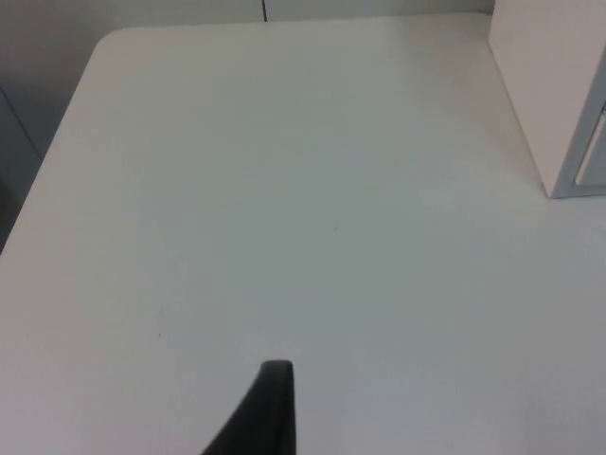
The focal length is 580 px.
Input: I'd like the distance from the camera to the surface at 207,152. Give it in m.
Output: I'd say 0.595 m.
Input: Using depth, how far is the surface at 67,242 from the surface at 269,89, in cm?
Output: Just about 27.6 cm.
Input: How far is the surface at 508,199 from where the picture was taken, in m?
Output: Approximately 0.528 m.
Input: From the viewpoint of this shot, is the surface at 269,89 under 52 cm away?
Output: no
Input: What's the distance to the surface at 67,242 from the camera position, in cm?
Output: Roughly 52.6 cm from the viewpoint.
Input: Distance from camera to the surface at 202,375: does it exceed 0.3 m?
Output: yes
